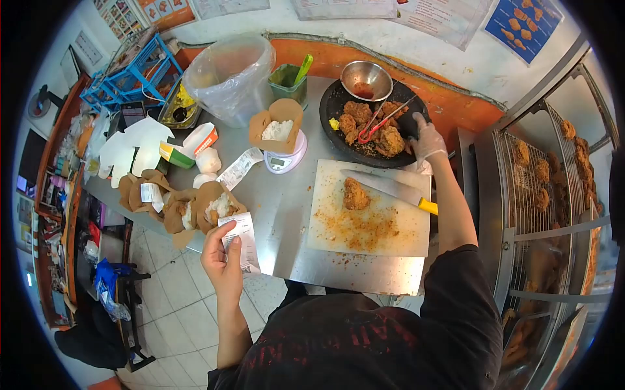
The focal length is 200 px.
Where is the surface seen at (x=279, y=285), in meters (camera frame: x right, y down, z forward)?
(-0.273, 0.612, 1.252)

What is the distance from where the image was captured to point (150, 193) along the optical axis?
1.425 ft

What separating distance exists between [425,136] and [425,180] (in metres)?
0.155

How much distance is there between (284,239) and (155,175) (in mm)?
468

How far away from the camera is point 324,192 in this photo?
539mm

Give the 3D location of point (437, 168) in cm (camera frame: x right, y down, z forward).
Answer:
(26.3, -6.2, 38.8)

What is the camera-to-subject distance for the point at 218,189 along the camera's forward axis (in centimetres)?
49.8

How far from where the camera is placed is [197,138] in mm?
577

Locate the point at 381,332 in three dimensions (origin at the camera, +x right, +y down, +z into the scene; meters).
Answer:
(0.080, 0.177, 0.206)

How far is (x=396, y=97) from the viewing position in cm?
58.8

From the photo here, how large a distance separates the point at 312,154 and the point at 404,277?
1.460 ft

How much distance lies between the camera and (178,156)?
0.498 m

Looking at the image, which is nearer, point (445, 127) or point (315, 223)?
point (315, 223)

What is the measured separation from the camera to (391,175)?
0.562 m

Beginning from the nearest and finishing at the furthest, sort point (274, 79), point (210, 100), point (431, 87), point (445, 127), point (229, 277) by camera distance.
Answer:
point (229, 277)
point (210, 100)
point (274, 79)
point (431, 87)
point (445, 127)

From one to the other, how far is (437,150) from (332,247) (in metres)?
0.363

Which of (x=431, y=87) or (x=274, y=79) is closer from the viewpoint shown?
(x=274, y=79)

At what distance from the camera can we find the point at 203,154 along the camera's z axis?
21.25 inches

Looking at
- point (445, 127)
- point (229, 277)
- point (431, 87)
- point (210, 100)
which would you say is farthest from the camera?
point (445, 127)

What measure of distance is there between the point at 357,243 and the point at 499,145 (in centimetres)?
57.0

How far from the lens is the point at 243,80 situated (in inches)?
15.28

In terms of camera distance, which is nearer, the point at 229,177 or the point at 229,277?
the point at 229,277

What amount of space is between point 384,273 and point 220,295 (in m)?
0.416
